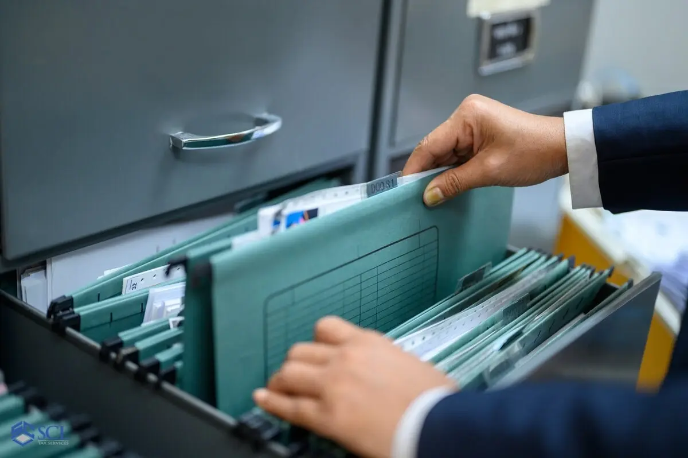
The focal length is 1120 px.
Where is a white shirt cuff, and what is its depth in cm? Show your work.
Pixel: (582, 159)
Endpoints: (577, 110), (587, 207)
Apparent size = sqrt((587 - 577)**2 + (207 - 110)**2) = 98 px
Actual size ~ 8.0 cm
Distance from the camera = focal length * actual size / apparent size = 1120 * 8.0 / 98 = 91.4 cm
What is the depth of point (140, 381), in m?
0.740
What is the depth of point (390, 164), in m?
1.120
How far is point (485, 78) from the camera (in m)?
1.171
